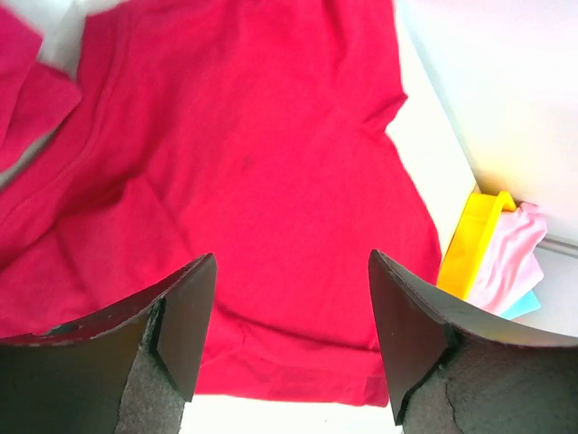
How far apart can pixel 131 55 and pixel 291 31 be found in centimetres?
13.3

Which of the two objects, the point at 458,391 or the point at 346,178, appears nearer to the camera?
the point at 458,391

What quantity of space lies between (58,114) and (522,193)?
2.333 ft

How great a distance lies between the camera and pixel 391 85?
386 mm

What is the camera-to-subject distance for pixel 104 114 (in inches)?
8.07

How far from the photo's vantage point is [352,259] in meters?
0.44

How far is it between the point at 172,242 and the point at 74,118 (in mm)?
104

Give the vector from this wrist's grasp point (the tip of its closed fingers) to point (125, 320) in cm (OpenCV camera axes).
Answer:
(-3.7, 0.5, -6.9)

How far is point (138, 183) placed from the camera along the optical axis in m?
0.23

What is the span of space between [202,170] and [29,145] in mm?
107

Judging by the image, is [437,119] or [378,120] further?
[437,119]

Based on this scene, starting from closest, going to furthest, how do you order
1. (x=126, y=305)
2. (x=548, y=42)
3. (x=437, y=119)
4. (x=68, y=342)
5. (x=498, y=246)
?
(x=68, y=342) → (x=126, y=305) → (x=548, y=42) → (x=437, y=119) → (x=498, y=246)

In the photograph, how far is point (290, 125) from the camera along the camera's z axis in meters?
0.31

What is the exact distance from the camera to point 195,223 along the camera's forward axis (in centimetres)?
27.3

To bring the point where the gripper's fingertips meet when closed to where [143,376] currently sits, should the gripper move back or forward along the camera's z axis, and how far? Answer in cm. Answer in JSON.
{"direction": "back", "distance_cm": 7.0}

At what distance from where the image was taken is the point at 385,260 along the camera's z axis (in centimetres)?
13.0

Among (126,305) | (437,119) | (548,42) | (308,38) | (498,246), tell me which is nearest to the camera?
(126,305)

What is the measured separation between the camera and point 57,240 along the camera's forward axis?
210 millimetres

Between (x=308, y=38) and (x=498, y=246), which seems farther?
(x=498, y=246)

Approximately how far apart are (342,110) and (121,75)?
209mm

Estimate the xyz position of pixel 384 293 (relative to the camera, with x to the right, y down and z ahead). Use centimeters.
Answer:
(3.2, 2.6, 12.4)

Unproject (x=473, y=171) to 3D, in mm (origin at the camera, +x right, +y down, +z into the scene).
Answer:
(329, -86, 645)

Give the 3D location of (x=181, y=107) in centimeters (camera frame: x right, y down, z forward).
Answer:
(-7.5, -7.4, 23.4)

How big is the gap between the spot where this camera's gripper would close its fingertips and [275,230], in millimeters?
186

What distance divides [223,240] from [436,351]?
0.775 feet

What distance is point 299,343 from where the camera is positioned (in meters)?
0.40

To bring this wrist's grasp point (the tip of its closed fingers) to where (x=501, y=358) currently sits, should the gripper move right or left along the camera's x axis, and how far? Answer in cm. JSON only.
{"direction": "right", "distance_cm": 3.4}
